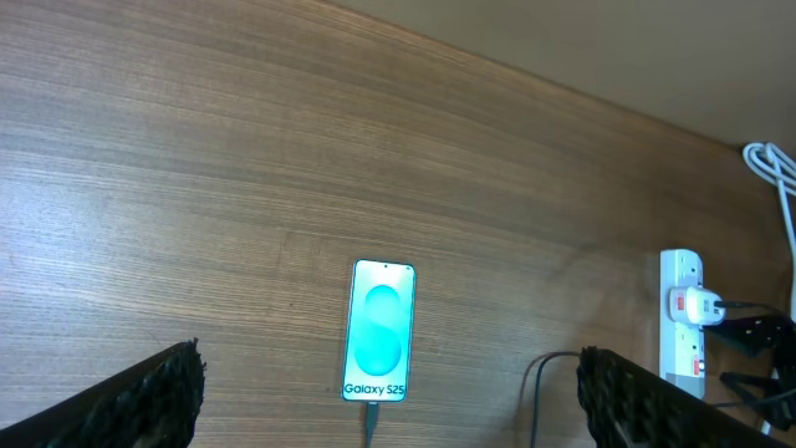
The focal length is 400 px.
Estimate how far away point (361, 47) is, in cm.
49.2
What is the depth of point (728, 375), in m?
0.59
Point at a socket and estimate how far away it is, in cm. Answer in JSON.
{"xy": [680, 261], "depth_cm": 56.9}
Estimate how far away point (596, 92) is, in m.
0.60
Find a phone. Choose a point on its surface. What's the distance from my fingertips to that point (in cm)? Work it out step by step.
Where the fingertips would meet: pixel (395, 367), depth ≈ 9.5 cm
Phone: pixel (382, 281), depth ≈ 44.1 cm
Ahead = object depth − fingertip depth = 44.1 − 9.5 = 34.6 cm
Right of the fingertips ≈ -1.7 cm
Down from the fingertips ≈ 2.9 cm
Total distance = √(ahead² + right² + down²) = √(34.6² + (-1.7)² + 2.9²) = 34.8 cm
